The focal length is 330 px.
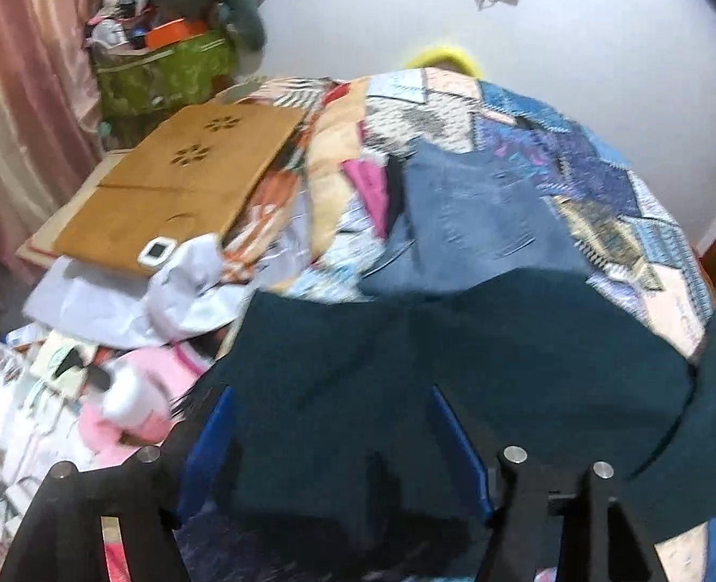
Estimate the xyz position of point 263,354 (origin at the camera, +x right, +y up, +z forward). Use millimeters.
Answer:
(-69, -46, 231)

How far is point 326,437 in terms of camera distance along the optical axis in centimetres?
20.8

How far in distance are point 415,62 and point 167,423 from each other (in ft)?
5.075

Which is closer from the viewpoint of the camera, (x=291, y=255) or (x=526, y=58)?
(x=291, y=255)

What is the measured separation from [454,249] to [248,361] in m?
0.242

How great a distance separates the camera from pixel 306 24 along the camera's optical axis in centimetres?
111.7

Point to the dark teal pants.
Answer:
(465, 366)

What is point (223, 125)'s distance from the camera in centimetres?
59.0

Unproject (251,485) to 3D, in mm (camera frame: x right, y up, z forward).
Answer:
(-69, -130, 183)

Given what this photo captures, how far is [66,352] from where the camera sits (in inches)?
14.10

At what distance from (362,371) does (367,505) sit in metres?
0.098

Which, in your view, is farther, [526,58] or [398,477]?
[526,58]

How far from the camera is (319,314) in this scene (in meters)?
0.267

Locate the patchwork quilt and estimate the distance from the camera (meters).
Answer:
(599, 195), 0.533 meters

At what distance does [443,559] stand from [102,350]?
498 mm

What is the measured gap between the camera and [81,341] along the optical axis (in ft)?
1.225

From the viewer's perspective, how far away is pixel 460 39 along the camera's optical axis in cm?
106.8

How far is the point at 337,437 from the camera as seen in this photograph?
0.679ft

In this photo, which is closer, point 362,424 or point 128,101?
point 362,424
